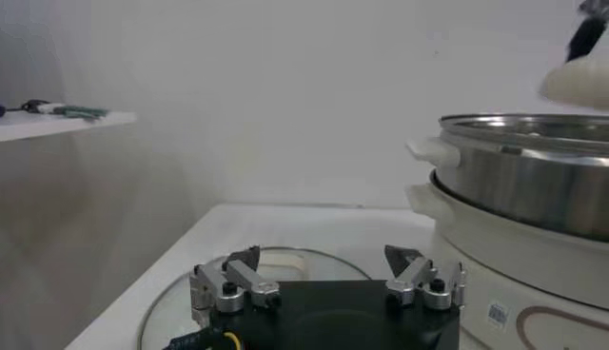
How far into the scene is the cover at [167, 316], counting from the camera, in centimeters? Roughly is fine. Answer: Around 36 cm.
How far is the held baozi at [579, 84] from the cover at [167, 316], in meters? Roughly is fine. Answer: Around 0.49 m.
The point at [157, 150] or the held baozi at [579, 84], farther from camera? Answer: The point at [157, 150].
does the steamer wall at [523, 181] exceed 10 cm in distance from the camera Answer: Yes.
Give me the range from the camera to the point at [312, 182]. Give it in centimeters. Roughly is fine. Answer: Around 69 cm.
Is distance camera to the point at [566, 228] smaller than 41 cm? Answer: Yes.
